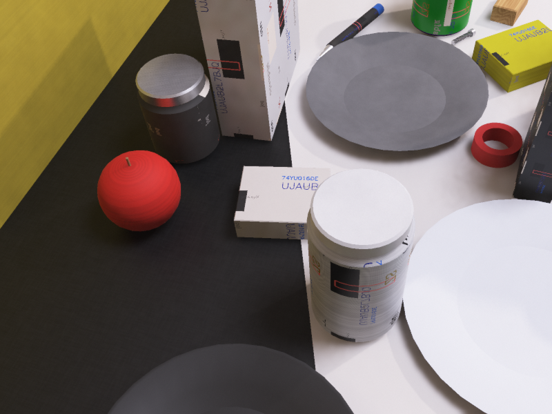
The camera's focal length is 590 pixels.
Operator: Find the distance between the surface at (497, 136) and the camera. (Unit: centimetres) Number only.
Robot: 64.1
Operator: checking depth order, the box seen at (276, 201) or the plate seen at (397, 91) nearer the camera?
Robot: box
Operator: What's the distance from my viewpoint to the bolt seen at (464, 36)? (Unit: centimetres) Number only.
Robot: 75.2
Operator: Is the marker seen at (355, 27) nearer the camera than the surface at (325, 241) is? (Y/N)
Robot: N
